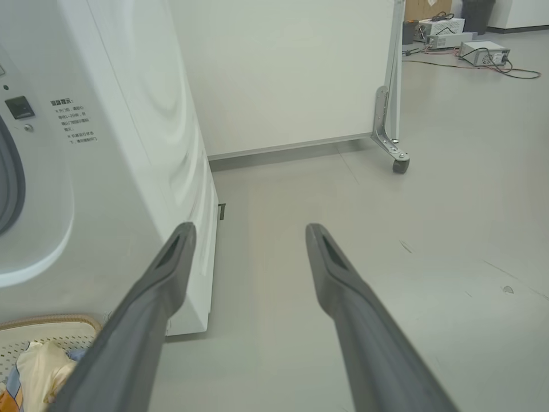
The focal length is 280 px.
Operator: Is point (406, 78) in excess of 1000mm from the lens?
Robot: yes
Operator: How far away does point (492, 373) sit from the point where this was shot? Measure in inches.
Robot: 18.1in
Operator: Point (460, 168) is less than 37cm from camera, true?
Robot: no
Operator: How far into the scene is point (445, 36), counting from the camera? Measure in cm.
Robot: 221.3cm
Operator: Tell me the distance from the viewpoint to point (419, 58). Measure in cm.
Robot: 204.9cm
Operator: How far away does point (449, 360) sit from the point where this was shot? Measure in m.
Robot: 0.480m
